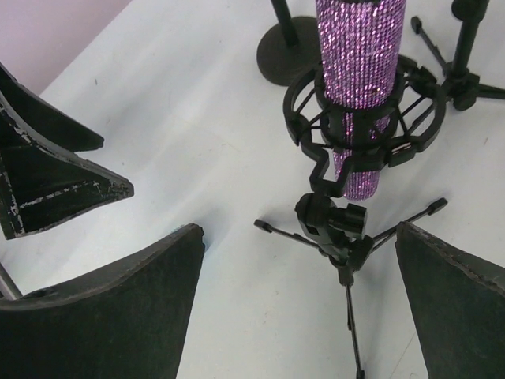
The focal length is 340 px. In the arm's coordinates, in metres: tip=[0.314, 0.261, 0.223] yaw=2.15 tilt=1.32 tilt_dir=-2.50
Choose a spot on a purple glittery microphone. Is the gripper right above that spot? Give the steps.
Purple glittery microphone: at (359, 24)
Where the gripper would land: (351, 290)
Error right in the image ≈ 0.035 m
Error up in the image ≈ 0.080 m
Image right, in the arm's axes = (cos(yaw), sin(yaw)) = (cos(2.15), sin(2.15)) = (-0.547, 0.837)
Image up, in the arm's axes = (-sin(yaw), cos(yaw)) = (-0.837, -0.547)
Move = error right × image right + error up × image up = 0.035 × (-0.547, 0.837) + 0.080 × (-0.837, -0.547) = (-0.086, -0.014) m
Goal = tip + move = (0.314, 0.261) + (-0.086, -0.014) = (0.228, 0.247) m
Distance to move = √((-0.086)² + (-0.014)²) = 0.087 m
Lined up (within 0.02 m)? 0.087 ≥ 0.02, so no
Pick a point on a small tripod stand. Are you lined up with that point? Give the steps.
Small tripod stand: at (333, 225)
Where the gripper would land: (351, 290)
Error right in the image ≈ 0.012 m (as if seen from straight overhead; perspective puts the point's pixel left of the landing spot)
Error up in the image ≈ 0.008 m
Image right, in the arm's axes = (cos(yaw), sin(yaw)) = (cos(2.15), sin(2.15)) = (-0.547, 0.837)
Image up, in the arm's axes = (-sin(yaw), cos(yaw)) = (-0.837, -0.547)
Move = error right × image right + error up × image up = 0.012 × (-0.547, 0.837) + 0.008 × (-0.837, -0.547) = (-0.013, 0.006) m
Goal = tip + move = (0.314, 0.261) + (-0.013, 0.006) = (0.301, 0.267) m
Distance to move = √((-0.013)² + 0.006²) = 0.014 m
Lined up (within 0.02 m)? 0.014 < 0.02, so yes
